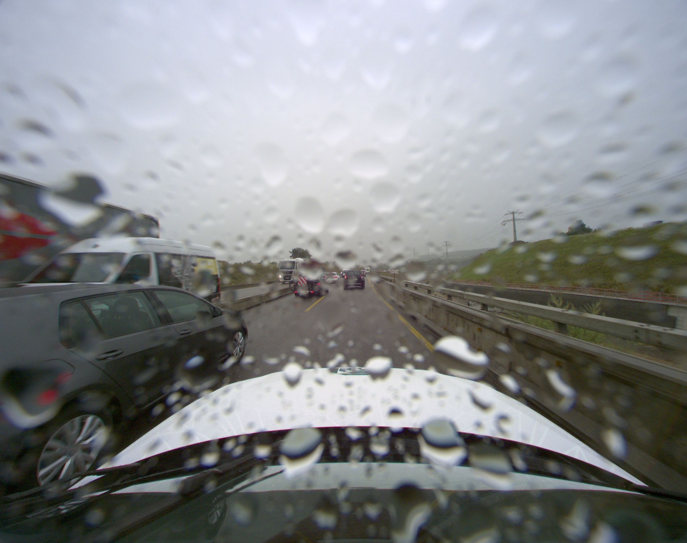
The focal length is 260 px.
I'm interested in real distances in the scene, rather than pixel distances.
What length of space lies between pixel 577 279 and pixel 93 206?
232ft

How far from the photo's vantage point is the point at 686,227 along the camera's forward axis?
46.7 metres

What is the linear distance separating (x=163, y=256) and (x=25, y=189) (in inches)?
139

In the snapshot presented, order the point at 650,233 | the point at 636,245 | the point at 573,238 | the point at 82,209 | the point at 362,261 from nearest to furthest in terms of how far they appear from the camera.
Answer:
the point at 82,209, the point at 362,261, the point at 636,245, the point at 650,233, the point at 573,238

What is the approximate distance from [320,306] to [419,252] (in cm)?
721

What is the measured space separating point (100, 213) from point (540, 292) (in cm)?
7033

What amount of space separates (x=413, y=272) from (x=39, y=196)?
1598 cm

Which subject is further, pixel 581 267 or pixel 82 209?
pixel 581 267

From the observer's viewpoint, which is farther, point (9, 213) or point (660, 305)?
point (660, 305)

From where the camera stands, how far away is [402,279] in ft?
55.1

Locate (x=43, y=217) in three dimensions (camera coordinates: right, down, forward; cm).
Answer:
(-828, -141, 698)

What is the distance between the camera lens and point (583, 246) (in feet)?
214

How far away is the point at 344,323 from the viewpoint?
297 inches

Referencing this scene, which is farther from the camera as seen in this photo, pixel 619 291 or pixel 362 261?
pixel 619 291

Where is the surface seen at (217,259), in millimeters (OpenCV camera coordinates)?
(-5278, -417, 10391)

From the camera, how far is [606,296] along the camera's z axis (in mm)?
40173

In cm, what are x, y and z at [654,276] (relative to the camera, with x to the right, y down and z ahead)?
(4621, 97, 3883)

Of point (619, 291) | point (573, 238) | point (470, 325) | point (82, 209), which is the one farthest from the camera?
point (573, 238)

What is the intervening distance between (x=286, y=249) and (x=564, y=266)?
72.8 meters

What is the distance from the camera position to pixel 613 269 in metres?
46.9

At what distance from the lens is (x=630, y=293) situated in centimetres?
3642

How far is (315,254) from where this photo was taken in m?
14.6

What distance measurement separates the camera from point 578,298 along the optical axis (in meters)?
45.9
